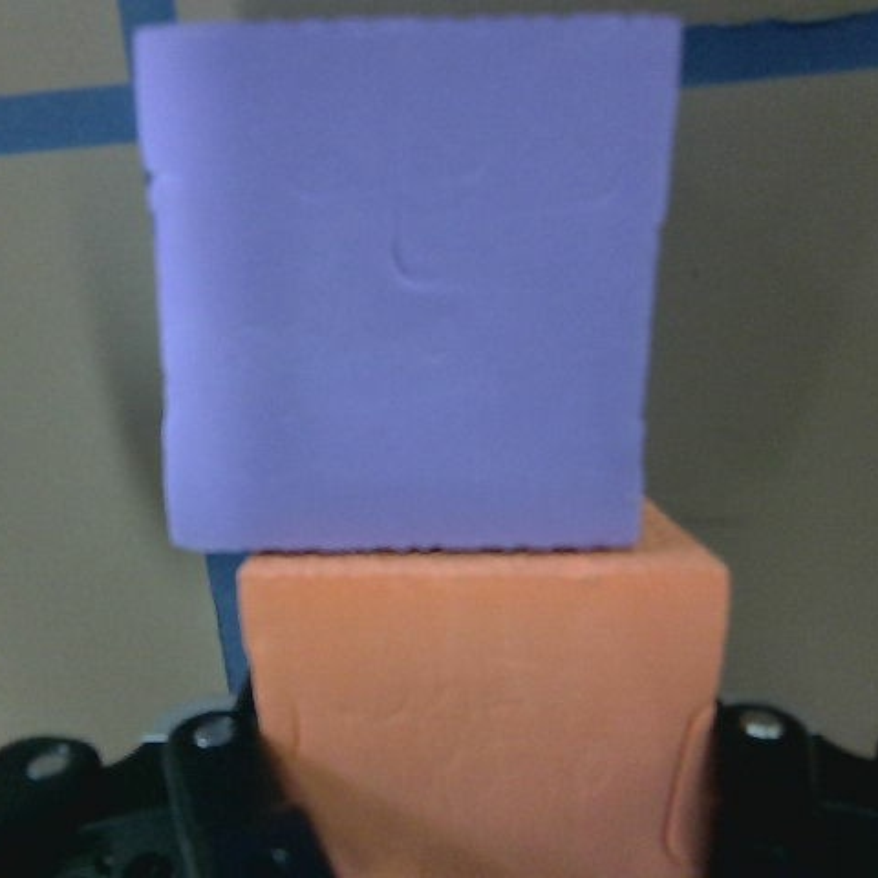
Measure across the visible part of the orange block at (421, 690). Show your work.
Actual size: about 5.6 cm
Edges: (255, 690), (717, 690)
Apparent size = 717 - 255 = 462 px
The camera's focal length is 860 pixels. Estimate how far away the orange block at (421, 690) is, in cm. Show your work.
Distance = focal length * actual size / apparent size = 860 * 5.6 / 462 = 10.4 cm
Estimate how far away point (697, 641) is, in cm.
10.2
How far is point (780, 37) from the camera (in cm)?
14.7
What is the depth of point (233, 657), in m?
0.18
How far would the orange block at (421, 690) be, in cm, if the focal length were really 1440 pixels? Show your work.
Distance = focal length * actual size / apparent size = 1440 * 5.6 / 462 = 17.5 cm
